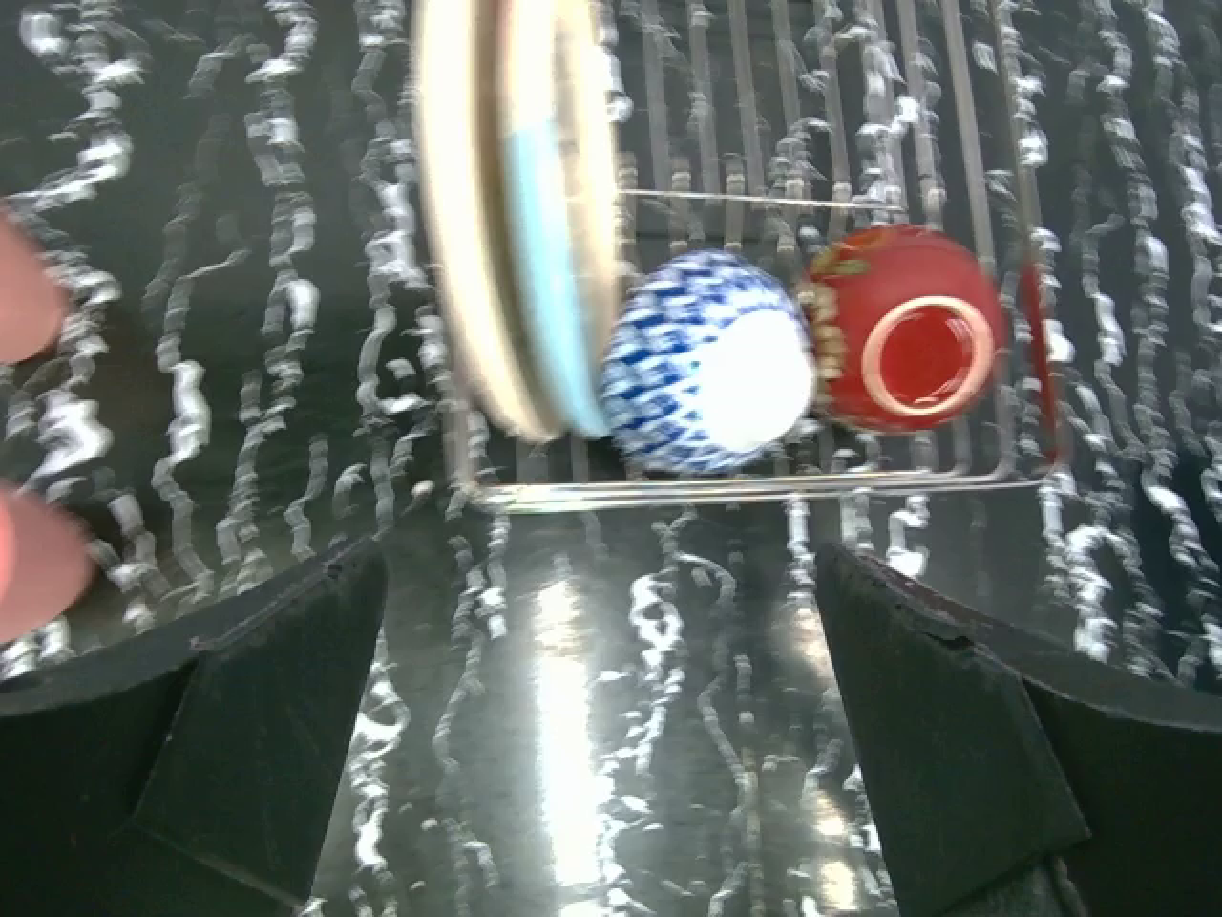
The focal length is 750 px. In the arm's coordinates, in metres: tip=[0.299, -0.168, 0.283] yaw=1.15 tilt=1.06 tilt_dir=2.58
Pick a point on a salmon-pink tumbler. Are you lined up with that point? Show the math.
Salmon-pink tumbler: at (44, 549)
Spot straight below the gripper: (486, 582)
Gap right in the picture ≈ -0.188 m
Gap up in the picture ≈ 0.009 m
Picture right, in the arm's axes = (cos(yaw), sin(yaw)) = (cos(1.15), sin(1.15)) = (0.408, 0.913)
Picture up, in the arm's axes = (-sin(yaw), cos(yaw)) = (-0.913, 0.408)
Move = gap right · picture right + gap up · picture up = -0.188 · (0.408, 0.913) + 0.009 · (-0.913, 0.408) = (-0.085, -0.168) m
New position = tip + move = (0.299, -0.168) + (-0.085, -0.168) = (0.214, -0.336) m
Length of the move = √((-0.085)² + (-0.168)²) = 0.188 m
Lined up (within 0.02 m)? 0.188 ≥ 0.02, so no
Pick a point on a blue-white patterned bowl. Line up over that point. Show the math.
Blue-white patterned bowl: at (707, 371)
Spot straight below the gripper: (486, 582)
Gap right in the picture ≈ 0.085 m
Gap up in the picture ≈ 0.094 m
Picture right, in the arm's axes = (cos(yaw), sin(yaw)) = (cos(1.15), sin(1.15)) = (0.408, 0.913)
Picture up, in the arm's axes = (-sin(yaw), cos(yaw)) = (-0.913, 0.408)
Move = gap right · picture right + gap up · picture up = 0.085 · (0.408, 0.913) + 0.094 · (-0.913, 0.408) = (-0.051, 0.116) m
New position = tip + move = (0.299, -0.168) + (-0.051, 0.116) = (0.248, -0.052) m
Length of the move = √((-0.051)² + 0.116²) = 0.127 m
Lined up before moving (within 0.02 m)? 0.127 ≥ 0.02, so no
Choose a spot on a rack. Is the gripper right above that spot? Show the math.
Rack: at (745, 163)
Spot straight below the gripper: (486, 582)
Gap right in the picture ≈ 0.156 m
Gap up in the picture ≈ 0.274 m
Picture right, in the arm's axes = (cos(yaw), sin(yaw)) = (cos(1.15), sin(1.15)) = (0.408, 0.913)
Picture up, in the arm's axes = (-sin(yaw), cos(yaw)) = (-0.913, 0.408)
Move = gap right · picture right + gap up · picture up = 0.156 · (0.408, 0.913) + 0.274 · (-0.913, 0.408) = (-0.187, 0.254) m
New position = tip + move = (0.299, -0.168) + (-0.187, 0.254) = (0.112, 0.086) m
Length of the move = √((-0.187)² + 0.254²) = 0.315 m
Lined up (within 0.02 m)? 0.315 ≥ 0.02, so no
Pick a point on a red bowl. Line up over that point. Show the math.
Red bowl: at (902, 304)
Spot straight below the gripper: (486, 582)
Gap right in the picture ≈ 0.182 m
Gap up in the picture ≈ 0.133 m
Picture right, in the arm's axes = (cos(yaw), sin(yaw)) = (cos(1.15), sin(1.15)) = (0.408, 0.913)
Picture up, in the arm's axes = (-sin(yaw), cos(yaw)) = (-0.913, 0.408)
Move = gap right · picture right + gap up · picture up = 0.182 · (0.408, 0.913) + 0.133 · (-0.913, 0.408) = (-0.047, 0.220) m
New position = tip + move = (0.299, -0.168) + (-0.047, 0.220) = (0.252, 0.052) m
Length of the move = √((-0.047)² + 0.220²) = 0.225 m
Lined up before moving (within 0.02 m)? 0.225 ≥ 0.02, so no
